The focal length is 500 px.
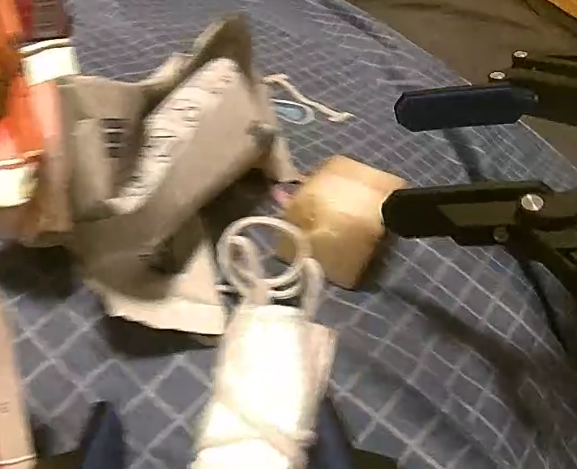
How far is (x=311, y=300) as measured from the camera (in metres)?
0.161

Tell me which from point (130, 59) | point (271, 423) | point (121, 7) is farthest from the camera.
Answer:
point (121, 7)

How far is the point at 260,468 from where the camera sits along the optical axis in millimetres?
106

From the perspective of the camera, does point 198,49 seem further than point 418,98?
No

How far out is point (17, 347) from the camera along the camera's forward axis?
124 millimetres

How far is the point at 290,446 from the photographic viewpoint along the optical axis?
0.111m

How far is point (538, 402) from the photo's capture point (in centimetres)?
16.3

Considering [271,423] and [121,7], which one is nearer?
[271,423]

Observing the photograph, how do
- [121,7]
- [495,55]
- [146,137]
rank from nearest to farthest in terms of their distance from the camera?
[146,137], [121,7], [495,55]

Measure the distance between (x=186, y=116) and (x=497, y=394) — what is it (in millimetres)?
140

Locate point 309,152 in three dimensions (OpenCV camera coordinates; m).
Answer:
(0.011, -0.040, 0.242)

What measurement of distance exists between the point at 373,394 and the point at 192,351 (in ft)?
0.179

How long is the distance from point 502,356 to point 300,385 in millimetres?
94

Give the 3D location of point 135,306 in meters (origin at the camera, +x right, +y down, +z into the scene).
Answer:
(-0.043, 0.020, 0.136)

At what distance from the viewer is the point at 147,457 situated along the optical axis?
0.113 metres

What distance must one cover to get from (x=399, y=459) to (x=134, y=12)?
1.142 ft

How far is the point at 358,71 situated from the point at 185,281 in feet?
0.805

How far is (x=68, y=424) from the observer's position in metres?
0.113

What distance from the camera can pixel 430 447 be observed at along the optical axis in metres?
0.131

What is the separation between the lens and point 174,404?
0.126 m

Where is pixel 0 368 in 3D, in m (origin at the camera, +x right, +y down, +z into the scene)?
(-0.061, 0.028, 0.091)

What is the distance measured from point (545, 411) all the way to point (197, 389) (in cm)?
12.8
